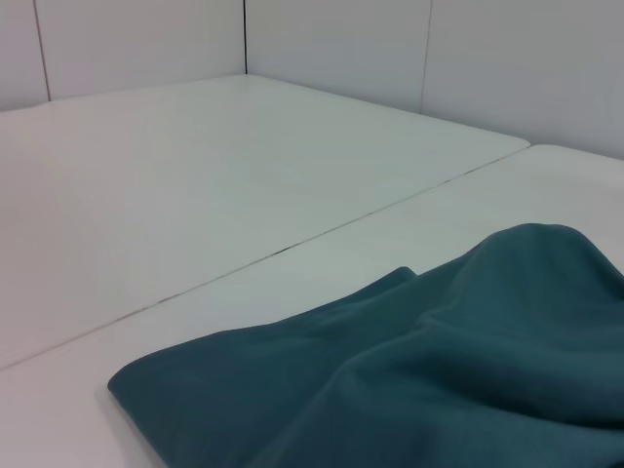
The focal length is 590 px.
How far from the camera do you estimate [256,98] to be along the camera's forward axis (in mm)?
977

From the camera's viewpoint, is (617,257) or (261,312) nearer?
(261,312)

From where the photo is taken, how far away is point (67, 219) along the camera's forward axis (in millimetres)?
536

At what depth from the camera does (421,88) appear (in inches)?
36.20

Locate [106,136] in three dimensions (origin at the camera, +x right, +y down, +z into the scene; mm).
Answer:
(-256, -132, 769)

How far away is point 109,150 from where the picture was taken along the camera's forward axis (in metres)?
0.716

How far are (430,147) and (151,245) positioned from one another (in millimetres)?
413

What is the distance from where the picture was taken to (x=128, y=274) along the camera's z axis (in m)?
0.448

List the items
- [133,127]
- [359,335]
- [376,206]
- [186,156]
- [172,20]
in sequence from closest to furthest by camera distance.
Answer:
1. [359,335]
2. [376,206]
3. [186,156]
4. [133,127]
5. [172,20]

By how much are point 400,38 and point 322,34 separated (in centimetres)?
15.9

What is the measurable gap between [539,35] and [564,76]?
0.203 feet

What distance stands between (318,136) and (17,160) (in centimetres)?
36.6

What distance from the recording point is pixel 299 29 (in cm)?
104.8

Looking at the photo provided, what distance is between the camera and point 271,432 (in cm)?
29.6

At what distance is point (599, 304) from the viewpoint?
0.399m

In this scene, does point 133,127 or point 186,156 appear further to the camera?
point 133,127

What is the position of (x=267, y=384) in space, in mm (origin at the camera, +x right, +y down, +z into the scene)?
(-21, 81, 328)

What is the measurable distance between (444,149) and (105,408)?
55.9cm

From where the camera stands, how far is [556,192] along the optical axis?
0.628 m

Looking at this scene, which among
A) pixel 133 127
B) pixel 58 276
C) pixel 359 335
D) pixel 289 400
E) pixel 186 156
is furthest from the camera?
pixel 133 127

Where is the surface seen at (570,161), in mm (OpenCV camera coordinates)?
(319, -93, 722)

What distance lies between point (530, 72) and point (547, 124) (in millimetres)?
72

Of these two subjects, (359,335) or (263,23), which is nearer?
(359,335)
